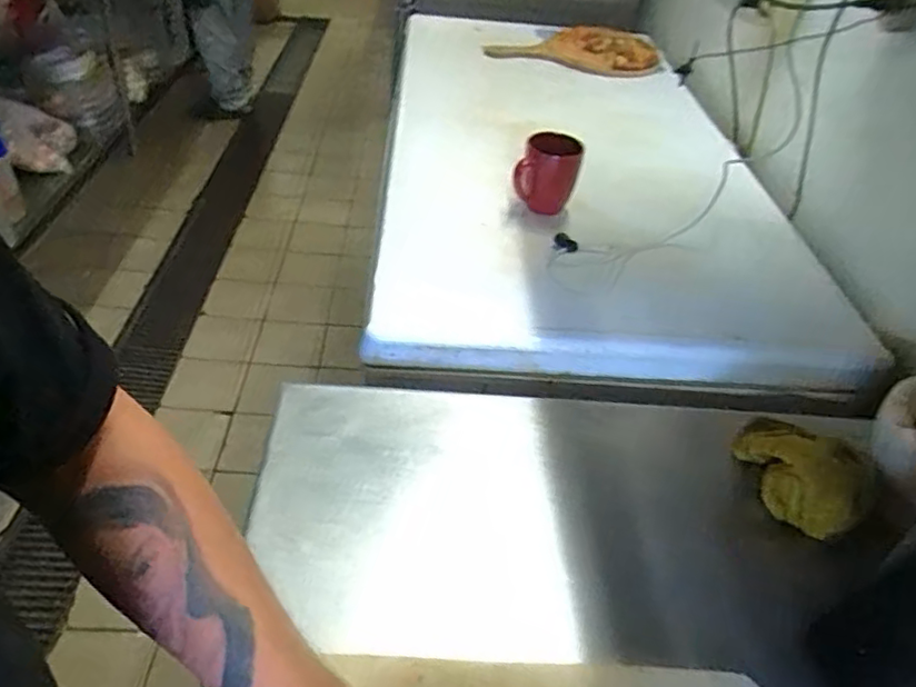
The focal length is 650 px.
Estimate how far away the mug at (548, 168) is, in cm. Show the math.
Edges: (563, 133), (532, 212)
Physical span ≈ 12.2 cm
Span in pixels = √((563 - 532)² + (212 - 133)²) = 85 px
Depth = focal length × physical span / span in pixels = 650 × 12.2 / 85 = 93.3 cm
